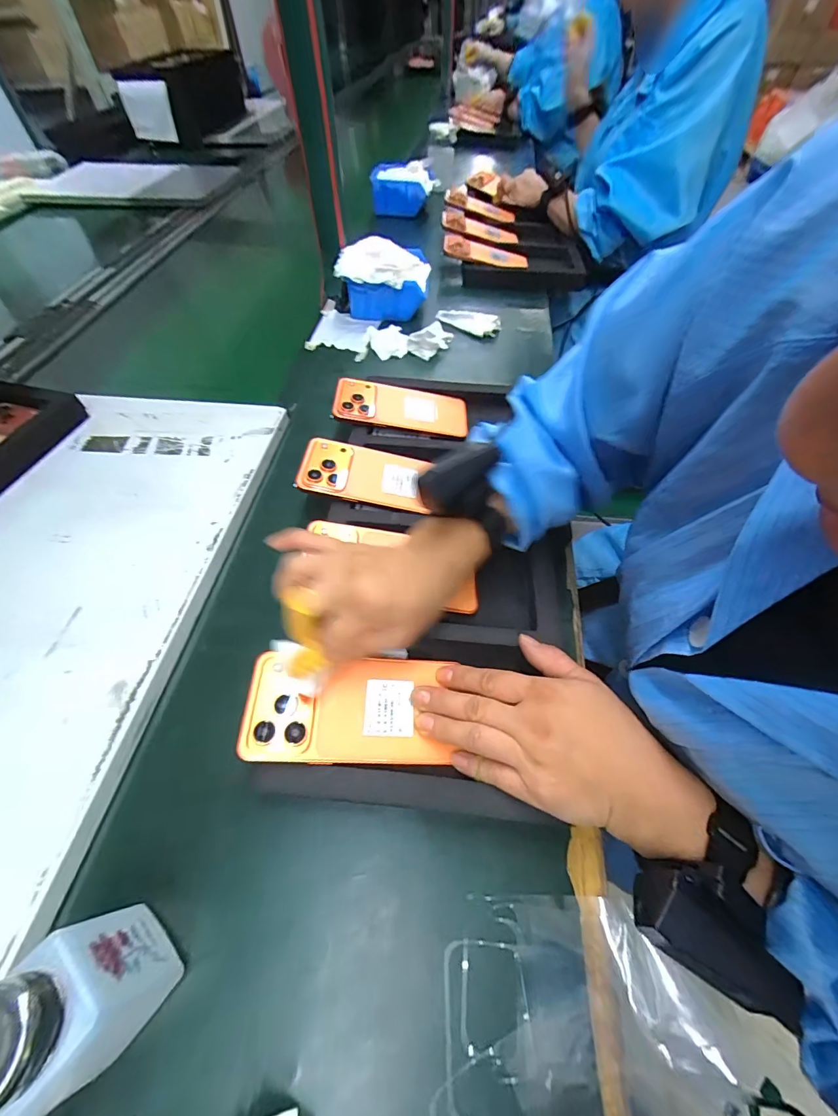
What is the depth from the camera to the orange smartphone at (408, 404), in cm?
50.4
